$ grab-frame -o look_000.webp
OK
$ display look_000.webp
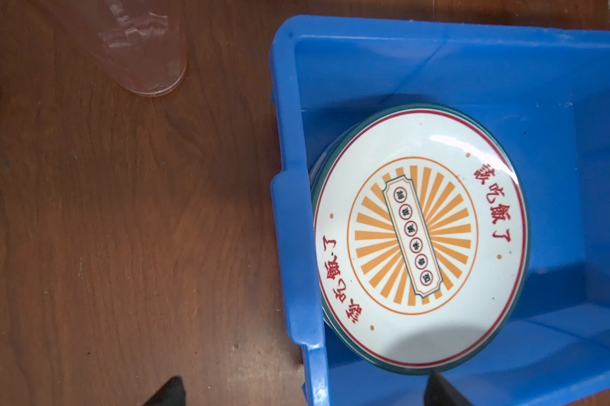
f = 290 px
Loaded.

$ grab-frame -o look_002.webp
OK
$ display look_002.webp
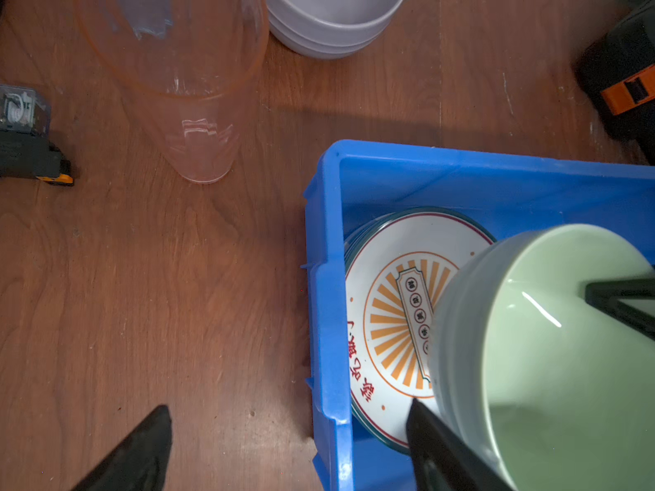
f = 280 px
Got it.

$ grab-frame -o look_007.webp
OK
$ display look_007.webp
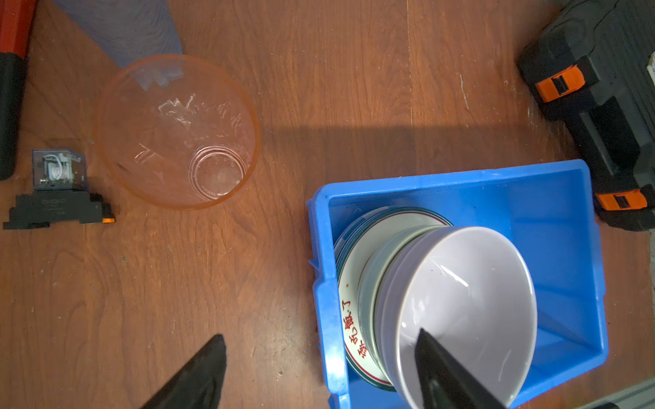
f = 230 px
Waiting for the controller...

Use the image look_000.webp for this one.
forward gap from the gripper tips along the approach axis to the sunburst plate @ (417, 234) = 14.6 cm
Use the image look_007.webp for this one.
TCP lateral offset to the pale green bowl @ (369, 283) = 4.5 cm right
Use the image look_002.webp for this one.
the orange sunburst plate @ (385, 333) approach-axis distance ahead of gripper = 12.9 cm
